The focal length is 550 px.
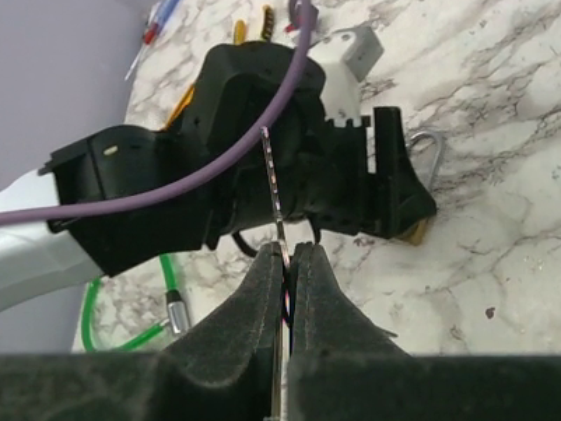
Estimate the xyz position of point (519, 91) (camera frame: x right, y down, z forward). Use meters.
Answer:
(0.211, -0.105, 0.464)

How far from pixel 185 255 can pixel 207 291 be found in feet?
0.24

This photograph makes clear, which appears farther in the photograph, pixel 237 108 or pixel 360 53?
pixel 360 53

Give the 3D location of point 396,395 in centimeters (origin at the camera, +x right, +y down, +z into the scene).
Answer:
(0.7, 1.1, 3.2)

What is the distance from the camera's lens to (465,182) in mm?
477

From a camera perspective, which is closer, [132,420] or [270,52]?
[132,420]

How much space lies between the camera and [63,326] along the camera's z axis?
91.2 centimetres

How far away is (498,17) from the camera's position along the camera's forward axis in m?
0.50

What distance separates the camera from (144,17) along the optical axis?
3.563 feet

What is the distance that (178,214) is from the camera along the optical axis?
32.2 cm

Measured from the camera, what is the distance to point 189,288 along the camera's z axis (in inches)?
27.64

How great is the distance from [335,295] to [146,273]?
2.309 feet

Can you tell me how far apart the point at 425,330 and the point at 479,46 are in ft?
0.89

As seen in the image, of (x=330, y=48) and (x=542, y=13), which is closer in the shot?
(x=330, y=48)

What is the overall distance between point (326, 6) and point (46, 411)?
706mm

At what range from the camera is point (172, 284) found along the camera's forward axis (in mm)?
703

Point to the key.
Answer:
(274, 190)

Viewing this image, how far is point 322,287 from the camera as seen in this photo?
11.0cm

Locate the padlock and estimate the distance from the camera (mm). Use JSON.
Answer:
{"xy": [420, 235], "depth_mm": 489}
